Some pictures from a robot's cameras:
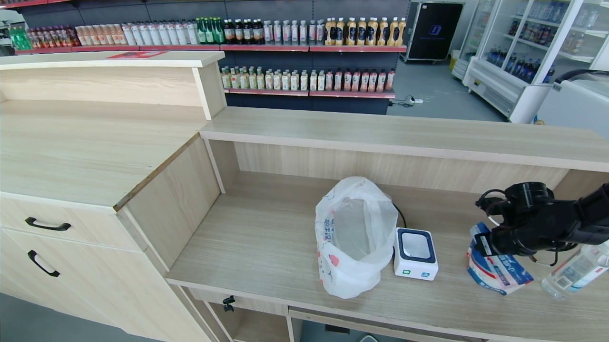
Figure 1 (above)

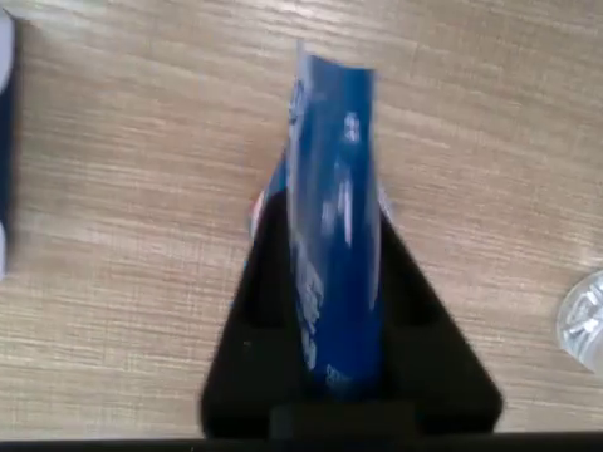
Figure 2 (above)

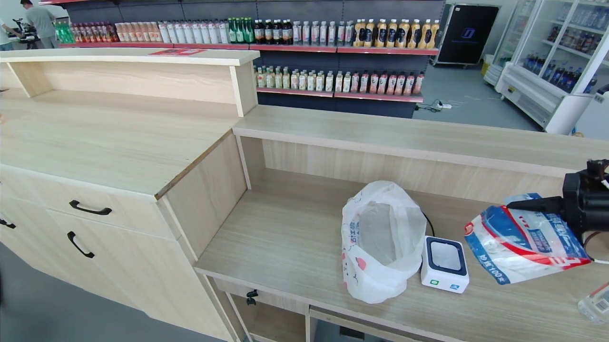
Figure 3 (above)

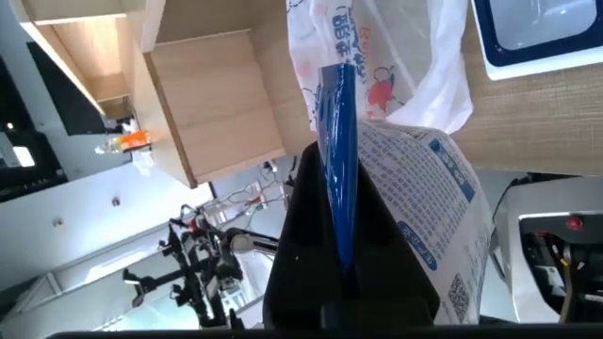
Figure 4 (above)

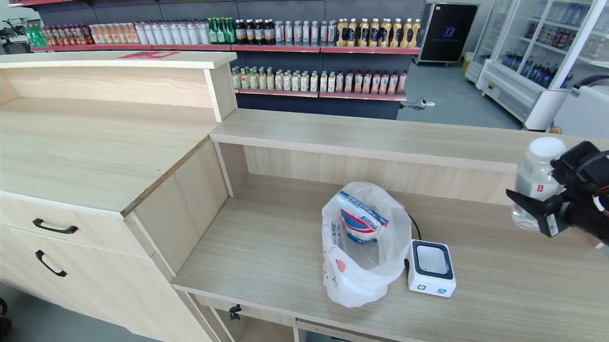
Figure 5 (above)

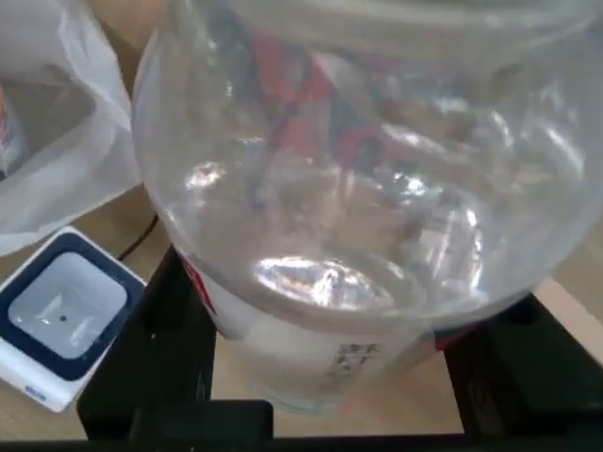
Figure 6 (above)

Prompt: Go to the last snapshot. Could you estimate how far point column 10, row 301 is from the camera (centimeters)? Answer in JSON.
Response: {"estimate_cm": 32.2}

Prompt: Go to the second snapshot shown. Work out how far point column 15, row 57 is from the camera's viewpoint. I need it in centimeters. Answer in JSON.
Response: {"estimate_cm": 16.0}

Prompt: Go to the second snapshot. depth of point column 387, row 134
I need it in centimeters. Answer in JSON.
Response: {"estimate_cm": 19.9}

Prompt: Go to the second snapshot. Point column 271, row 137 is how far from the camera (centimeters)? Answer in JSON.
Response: {"estimate_cm": 18.9}

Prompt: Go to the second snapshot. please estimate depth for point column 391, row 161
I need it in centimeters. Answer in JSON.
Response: {"estimate_cm": 20.3}

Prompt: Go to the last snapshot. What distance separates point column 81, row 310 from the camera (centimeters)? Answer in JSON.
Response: {"estimate_cm": 34.3}

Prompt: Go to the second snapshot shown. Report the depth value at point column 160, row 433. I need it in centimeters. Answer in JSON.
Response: {"estimate_cm": 22.1}

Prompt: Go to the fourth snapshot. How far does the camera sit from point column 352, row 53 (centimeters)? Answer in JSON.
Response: {"estimate_cm": 42.6}

